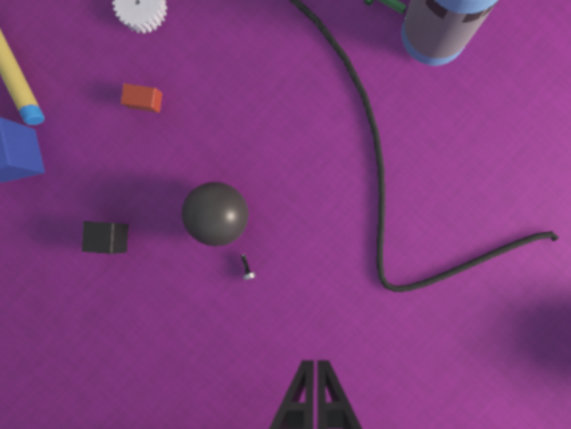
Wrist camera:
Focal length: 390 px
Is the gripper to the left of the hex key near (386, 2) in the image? yes
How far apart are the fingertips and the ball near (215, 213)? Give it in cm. 20.9 cm
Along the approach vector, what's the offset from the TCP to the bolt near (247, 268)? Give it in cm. 20.5 cm
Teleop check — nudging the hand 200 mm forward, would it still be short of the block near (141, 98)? yes
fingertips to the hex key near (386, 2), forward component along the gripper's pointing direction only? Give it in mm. 326 mm
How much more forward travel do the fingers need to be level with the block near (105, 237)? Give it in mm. 207 mm
